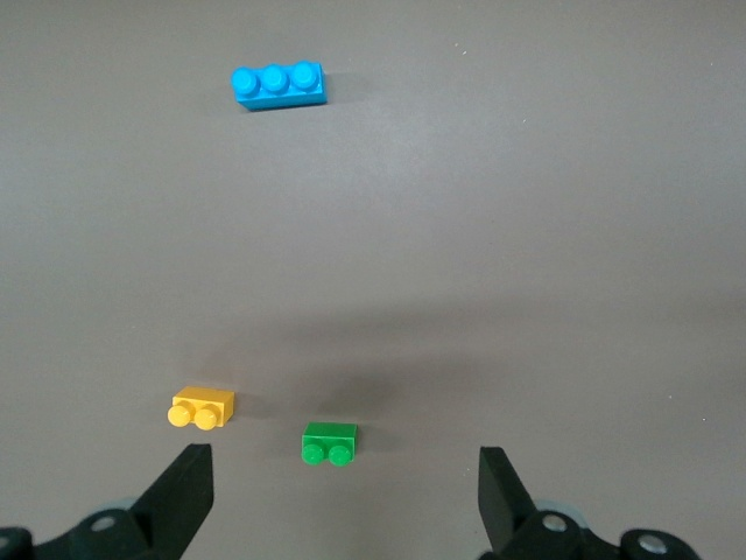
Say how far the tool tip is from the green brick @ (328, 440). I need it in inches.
15.7
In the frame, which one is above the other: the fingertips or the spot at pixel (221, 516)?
the fingertips
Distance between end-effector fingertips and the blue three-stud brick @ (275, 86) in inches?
16.4
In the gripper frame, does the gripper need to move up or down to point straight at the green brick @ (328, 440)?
down
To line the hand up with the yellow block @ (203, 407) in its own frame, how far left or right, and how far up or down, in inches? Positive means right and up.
[-7.7, -4.5]
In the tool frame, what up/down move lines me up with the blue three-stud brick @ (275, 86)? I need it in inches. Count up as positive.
9.5
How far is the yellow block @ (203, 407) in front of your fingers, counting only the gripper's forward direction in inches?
14.2
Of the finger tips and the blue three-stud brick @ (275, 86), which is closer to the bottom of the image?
the finger tips
